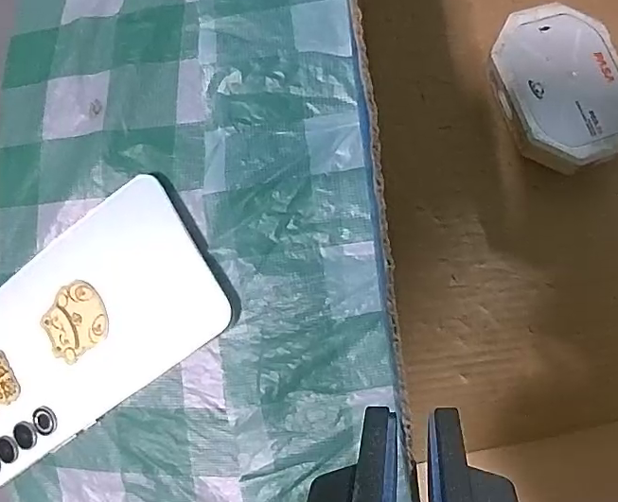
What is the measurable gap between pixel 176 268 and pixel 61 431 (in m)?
0.091

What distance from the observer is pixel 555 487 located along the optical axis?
0.152 metres

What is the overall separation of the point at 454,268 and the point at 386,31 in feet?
0.338

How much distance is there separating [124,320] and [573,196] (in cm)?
18.9

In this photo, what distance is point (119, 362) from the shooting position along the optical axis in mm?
229

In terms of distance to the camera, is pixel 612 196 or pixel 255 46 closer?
pixel 612 196

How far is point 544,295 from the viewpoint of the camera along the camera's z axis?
0.699 ft

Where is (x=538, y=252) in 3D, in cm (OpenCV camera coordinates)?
(8.9, 0.0, 21.5)

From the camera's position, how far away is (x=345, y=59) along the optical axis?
23.1 cm

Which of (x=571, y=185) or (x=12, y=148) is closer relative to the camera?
(x=571, y=185)

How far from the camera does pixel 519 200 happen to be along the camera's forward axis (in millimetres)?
218

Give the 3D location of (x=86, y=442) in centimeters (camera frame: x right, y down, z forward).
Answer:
(-10.0, 8.2, 23.3)

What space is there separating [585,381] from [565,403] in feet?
0.039

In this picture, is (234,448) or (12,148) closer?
(234,448)

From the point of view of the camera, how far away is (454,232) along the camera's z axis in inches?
8.65

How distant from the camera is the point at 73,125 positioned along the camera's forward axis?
0.809 ft

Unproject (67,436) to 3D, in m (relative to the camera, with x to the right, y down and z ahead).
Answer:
(-0.108, 0.078, 0.230)

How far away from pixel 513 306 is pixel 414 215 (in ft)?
0.173

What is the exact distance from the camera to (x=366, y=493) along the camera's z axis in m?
0.090

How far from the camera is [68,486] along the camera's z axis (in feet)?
0.763
